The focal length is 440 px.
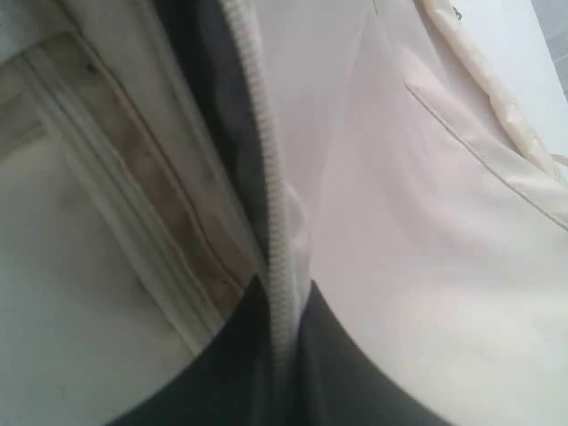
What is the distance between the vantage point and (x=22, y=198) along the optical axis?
0.396ft

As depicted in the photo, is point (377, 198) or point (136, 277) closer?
point (136, 277)

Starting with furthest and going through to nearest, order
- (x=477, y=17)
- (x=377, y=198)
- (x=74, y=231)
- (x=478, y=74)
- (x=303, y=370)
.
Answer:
(x=477, y=17), (x=478, y=74), (x=377, y=198), (x=74, y=231), (x=303, y=370)

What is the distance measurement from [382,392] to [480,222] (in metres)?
0.208

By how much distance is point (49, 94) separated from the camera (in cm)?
12.0

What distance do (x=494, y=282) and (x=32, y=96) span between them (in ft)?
0.758

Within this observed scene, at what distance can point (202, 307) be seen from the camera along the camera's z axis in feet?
0.433

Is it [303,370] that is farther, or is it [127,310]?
[127,310]

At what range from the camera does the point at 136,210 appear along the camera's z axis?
0.128 metres

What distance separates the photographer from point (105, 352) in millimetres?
123

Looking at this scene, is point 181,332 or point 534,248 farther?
point 534,248

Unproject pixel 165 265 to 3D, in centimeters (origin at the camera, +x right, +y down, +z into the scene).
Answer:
(-3.5, 1.5, 13.1)

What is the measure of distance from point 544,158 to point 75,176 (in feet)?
0.996

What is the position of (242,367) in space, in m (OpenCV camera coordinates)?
(-0.007, 0.026, 0.076)

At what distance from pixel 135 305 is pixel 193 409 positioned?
7.3cm

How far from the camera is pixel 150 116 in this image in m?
0.130

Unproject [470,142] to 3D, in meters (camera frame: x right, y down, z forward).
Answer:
(0.113, -0.043, 0.268)

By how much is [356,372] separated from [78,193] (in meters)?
0.091

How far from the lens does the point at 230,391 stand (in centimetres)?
6.8

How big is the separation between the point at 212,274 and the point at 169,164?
3.6 cm

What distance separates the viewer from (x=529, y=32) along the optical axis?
51.1 centimetres

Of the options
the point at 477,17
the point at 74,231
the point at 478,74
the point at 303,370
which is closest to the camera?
the point at 303,370

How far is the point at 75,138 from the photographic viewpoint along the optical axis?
123 millimetres
